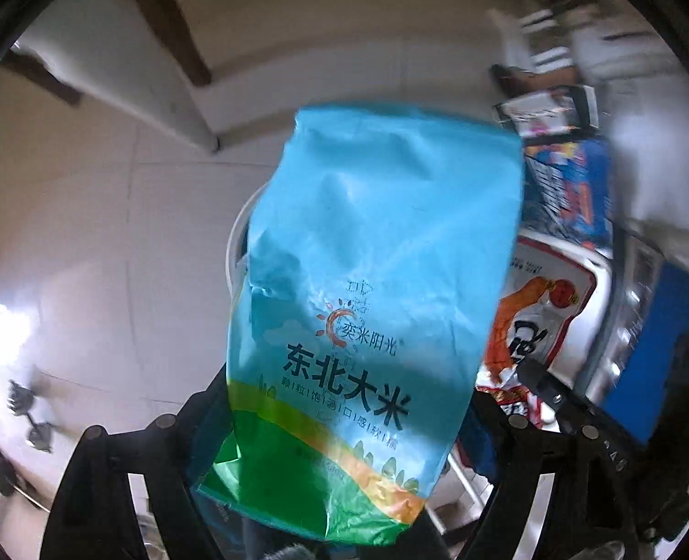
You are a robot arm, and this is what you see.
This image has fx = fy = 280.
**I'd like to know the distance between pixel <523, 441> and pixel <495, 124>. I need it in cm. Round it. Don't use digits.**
Eighty-six centimetres

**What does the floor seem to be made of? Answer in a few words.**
Glossy, light-coloured tiles

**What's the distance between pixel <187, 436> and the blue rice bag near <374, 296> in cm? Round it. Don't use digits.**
Seven centimetres

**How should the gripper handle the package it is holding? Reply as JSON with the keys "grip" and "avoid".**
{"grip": "hold it firmly but gently from both sides", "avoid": "squeezing hard or puncturing the packaging"}

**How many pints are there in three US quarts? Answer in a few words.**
Six US pints

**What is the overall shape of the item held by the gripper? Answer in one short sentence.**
It is roughly rectangular, longer than it is wide.

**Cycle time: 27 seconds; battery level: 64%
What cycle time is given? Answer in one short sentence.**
The cycle time given is 27 seconds.

